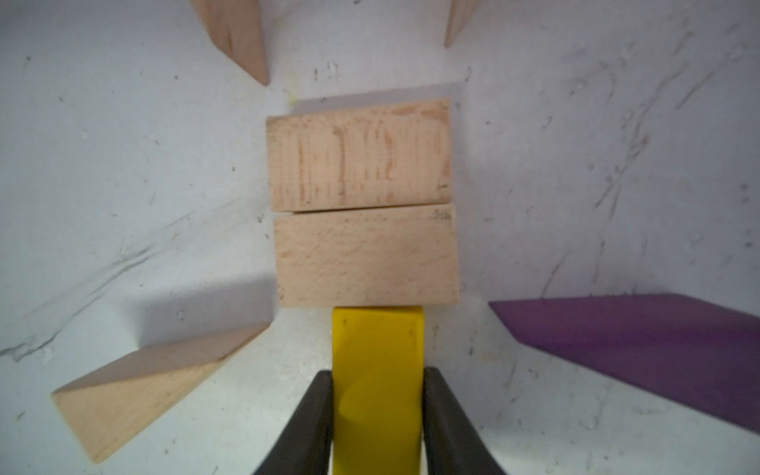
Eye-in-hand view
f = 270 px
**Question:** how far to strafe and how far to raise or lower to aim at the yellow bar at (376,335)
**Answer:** That's 0.0 centimeters left and 2.3 centimeters up.

